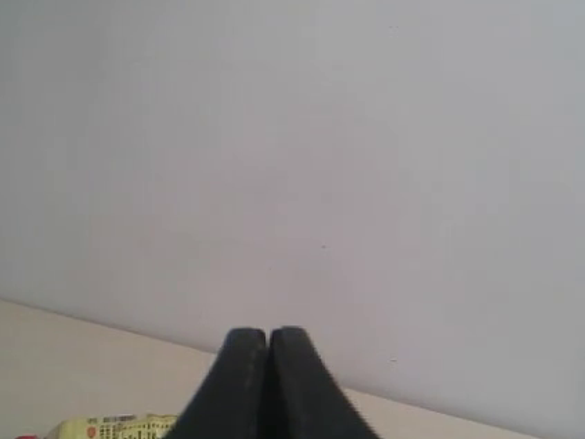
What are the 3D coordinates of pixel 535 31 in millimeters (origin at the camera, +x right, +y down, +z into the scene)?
(227, -176, 645)

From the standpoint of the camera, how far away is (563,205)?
686 millimetres

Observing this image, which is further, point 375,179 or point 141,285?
point 141,285

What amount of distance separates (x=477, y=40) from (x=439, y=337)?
320 mm

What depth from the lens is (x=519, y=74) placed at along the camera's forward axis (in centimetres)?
66.0

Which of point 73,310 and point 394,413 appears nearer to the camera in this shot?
point 394,413

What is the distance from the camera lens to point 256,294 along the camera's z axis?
2.696 feet

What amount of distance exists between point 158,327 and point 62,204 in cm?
20.1

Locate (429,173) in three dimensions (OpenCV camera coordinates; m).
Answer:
(0.142, -0.048, 0.715)

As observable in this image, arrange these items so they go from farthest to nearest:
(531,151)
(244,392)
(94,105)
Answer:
1. (94,105)
2. (531,151)
3. (244,392)

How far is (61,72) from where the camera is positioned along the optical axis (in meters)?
0.813

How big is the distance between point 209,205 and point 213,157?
6.0 cm

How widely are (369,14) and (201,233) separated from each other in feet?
1.057

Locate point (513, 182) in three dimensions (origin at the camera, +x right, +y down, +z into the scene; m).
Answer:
(0.221, -0.038, 0.693)

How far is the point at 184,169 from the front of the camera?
801mm

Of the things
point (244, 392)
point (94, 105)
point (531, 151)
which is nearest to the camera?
point (244, 392)

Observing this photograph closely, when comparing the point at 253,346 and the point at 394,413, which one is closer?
the point at 253,346

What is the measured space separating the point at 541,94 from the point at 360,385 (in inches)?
15.13

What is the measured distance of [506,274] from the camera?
2.377ft

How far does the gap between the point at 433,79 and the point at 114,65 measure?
0.368m

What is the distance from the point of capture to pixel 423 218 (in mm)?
732

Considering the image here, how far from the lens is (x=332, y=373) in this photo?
82.3cm

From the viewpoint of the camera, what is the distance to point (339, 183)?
0.748m
